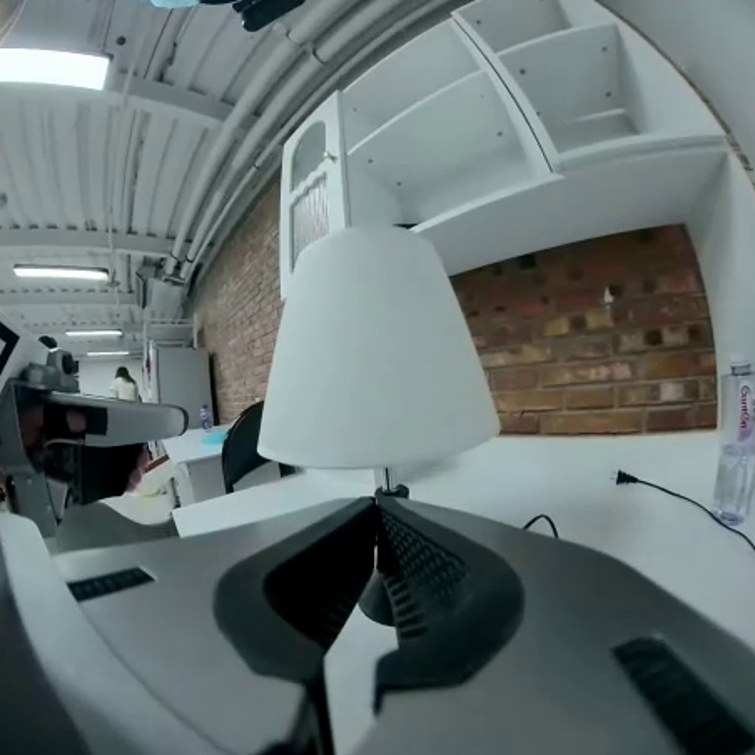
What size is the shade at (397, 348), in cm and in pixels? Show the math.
Actual size ≈ 14.7 cm
Opposite edges: (276, 348), (473, 348)
Size in the image = 473 − 276 = 197 px
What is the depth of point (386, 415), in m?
0.145
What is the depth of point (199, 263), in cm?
266.0
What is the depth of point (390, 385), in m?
0.149
